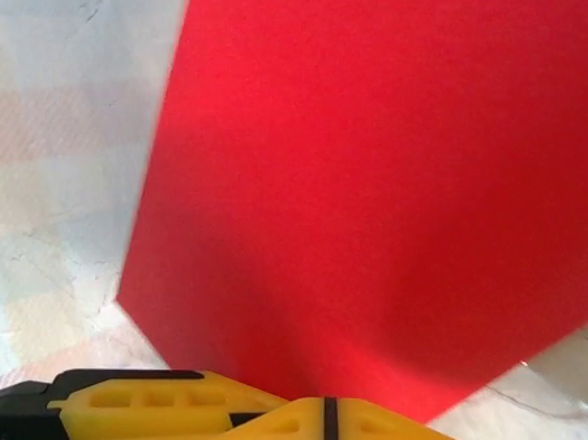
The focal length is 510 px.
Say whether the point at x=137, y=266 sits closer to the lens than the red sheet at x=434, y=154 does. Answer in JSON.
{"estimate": false}
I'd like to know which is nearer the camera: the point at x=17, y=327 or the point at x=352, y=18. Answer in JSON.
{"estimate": "point at x=352, y=18"}
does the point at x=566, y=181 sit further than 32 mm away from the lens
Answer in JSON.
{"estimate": true}
